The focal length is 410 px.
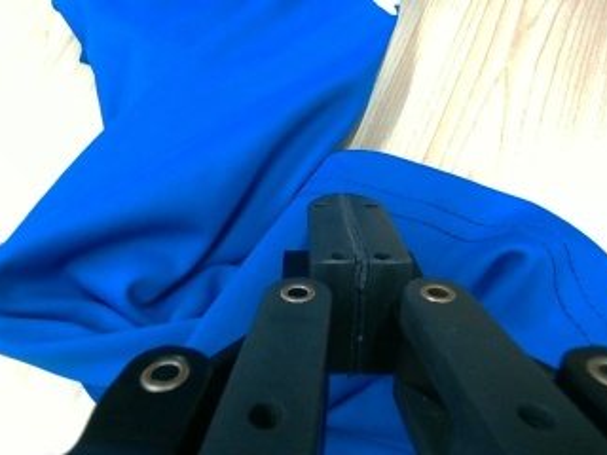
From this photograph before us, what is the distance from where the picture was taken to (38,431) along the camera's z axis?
5.19 inches

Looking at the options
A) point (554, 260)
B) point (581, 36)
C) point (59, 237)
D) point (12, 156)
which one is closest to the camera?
point (554, 260)

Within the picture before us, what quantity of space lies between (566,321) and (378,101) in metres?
0.096

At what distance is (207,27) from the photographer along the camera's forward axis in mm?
167

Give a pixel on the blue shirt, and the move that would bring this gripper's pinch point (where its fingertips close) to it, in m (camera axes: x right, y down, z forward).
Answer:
(192, 171), offset (-0.045, -0.023, 0.011)

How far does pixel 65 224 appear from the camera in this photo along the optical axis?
0.120m

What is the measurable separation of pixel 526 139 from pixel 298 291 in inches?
3.98

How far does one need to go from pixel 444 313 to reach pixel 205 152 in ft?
0.291

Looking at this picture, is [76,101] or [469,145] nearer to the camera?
[469,145]

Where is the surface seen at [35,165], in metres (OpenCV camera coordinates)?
(-0.120, -0.028, 0.184)

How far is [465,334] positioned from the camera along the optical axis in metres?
0.063

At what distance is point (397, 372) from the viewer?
0.274 ft

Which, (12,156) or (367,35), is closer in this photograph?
(367,35)

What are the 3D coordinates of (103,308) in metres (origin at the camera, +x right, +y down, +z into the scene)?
(-0.062, 0.025, 0.127)

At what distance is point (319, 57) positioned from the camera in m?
0.150

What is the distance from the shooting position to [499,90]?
0.467 ft

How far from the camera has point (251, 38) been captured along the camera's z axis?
0.534ft

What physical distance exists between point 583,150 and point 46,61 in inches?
9.76
